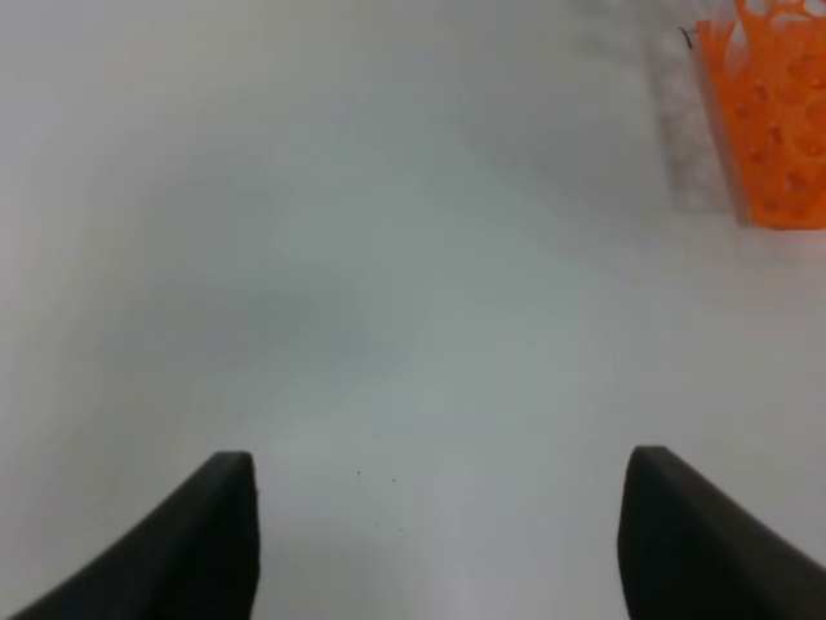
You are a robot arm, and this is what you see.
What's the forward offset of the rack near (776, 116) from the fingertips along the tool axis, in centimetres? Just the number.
33.0
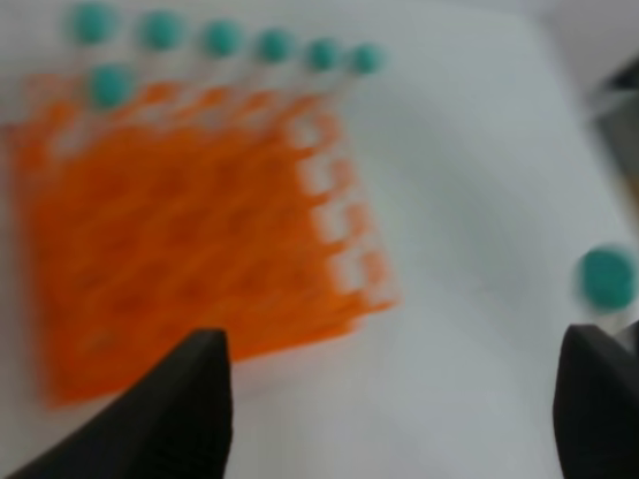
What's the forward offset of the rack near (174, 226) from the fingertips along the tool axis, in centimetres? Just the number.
27.4
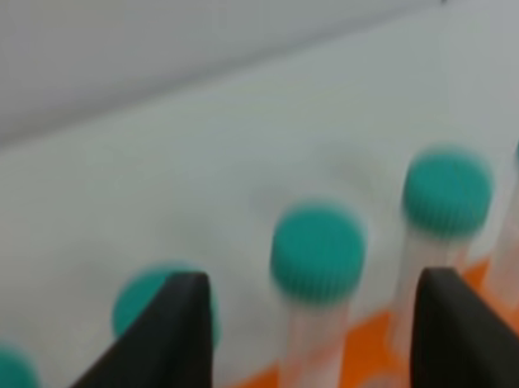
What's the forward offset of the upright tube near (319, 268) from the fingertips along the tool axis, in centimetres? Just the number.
3.5
